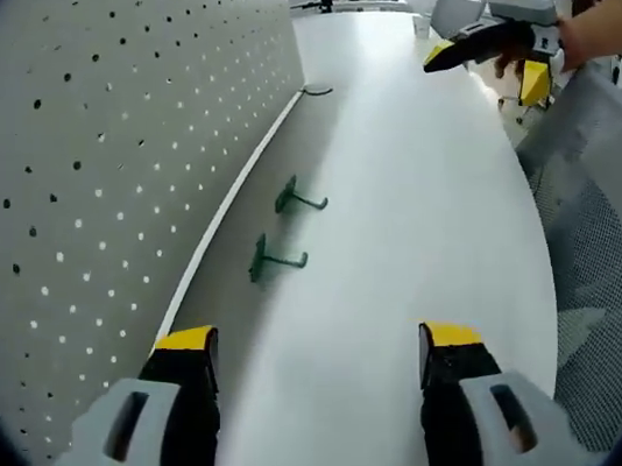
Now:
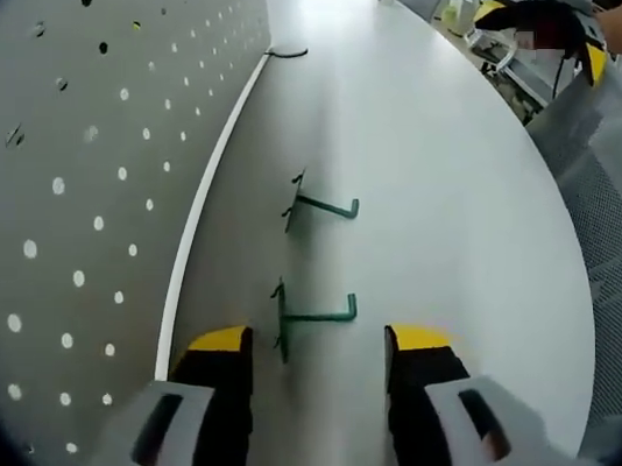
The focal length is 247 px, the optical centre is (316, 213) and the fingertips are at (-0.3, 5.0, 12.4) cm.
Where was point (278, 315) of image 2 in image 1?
[256, 255]
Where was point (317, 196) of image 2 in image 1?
[302, 194]
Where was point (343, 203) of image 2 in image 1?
[318, 199]
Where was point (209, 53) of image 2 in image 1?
[228, 90]
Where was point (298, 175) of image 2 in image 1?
[292, 177]
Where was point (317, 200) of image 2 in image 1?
[301, 197]
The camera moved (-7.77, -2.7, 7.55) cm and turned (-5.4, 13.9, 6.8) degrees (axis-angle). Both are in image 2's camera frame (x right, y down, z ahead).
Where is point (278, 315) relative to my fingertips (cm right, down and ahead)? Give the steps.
Same point in image 1: (256, 255)
Lens distortion: small
Corrected for the turn = (256, 255) rotated by (5.4, -13.9, -6.8) degrees = (193, 245)
Shift in x = 193 - 278 = -85 px
Pixels from centre = 193 - 316 = -123 px
Depth = (focal length * move right - pixels from centre * move ahead) / shift = (247 * (-7.77) - (-123) * 7.55) / (-85) = (-1919.19 - (-928.65)) / (-85) = -990.54 / (-85) = 11.7 cm
Right of the camera ~ -1.9 cm
Down from the camera ~ 5.2 cm
Offset = (right, down, depth) - fingertips = (-1.9, 5.2, 11.7) - (-0.3, 5.0, 12.4) = (-1.6, 0.2, -0.7) cm
Between the fingers? yes
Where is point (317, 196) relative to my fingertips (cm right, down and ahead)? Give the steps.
Same point in image 1: (302, 194)
Lens distortion: small
Corrected for the turn = (302, 194) rotated by (5.4, -13.9, -6.8) degrees = (236, 174)
Shift in x = 236 - 317 = -81 px
Pixels from centre = 236 - 316 = -80 px
Depth = (focal length * move right - pixels from centre * move ahead) / shift = (247 * (-7.77) - (-80) * 7.55) / (-81) = (-1919.19 - (-604)) / (-81) = -1315.19 / (-81) = 16.2 cm
Right of the camera = (x - centre x) * depth / focal length = (317 - 316) * 16.2 / 247 = 0.1 cm
Down from the camera = (y - centre y) * depth / focal length = (196 - 213) * 16.2 / 247 = -1.1 cm
Offset = (right, down, depth) - fingertips = (0.1, -1.1, 16.2) - (-0.3, 5.0, 12.4) = (0.4, -6.1, 3.8) cm
Between the fingers? no
